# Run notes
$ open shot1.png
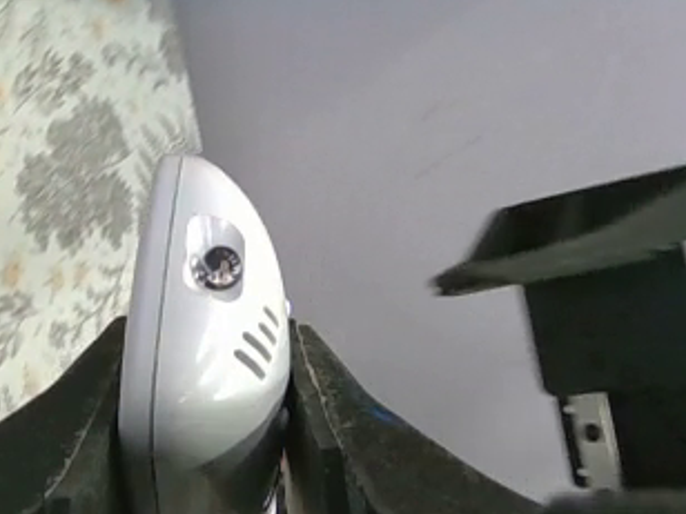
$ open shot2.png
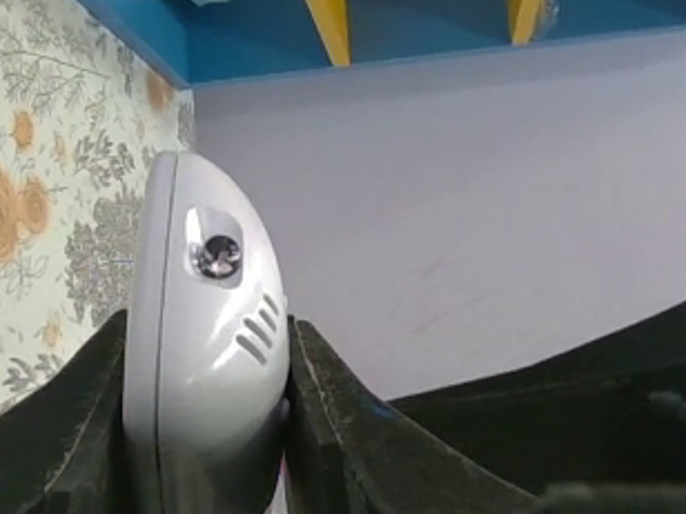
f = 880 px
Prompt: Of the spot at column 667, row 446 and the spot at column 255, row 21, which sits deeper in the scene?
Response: spot at column 255, row 21

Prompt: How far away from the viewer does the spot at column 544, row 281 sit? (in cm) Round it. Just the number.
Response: 78

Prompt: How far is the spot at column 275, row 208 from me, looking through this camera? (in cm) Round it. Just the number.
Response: 80

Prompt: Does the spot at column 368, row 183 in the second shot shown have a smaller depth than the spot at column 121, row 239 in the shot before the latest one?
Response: No

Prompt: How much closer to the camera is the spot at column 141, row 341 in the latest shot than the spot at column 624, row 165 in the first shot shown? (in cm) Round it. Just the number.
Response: 66

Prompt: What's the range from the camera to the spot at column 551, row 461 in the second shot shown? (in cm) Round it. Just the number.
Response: 21

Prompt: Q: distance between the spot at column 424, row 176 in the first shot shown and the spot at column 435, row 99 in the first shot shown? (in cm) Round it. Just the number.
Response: 7

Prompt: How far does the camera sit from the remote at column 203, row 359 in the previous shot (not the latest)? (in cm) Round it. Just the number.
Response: 11

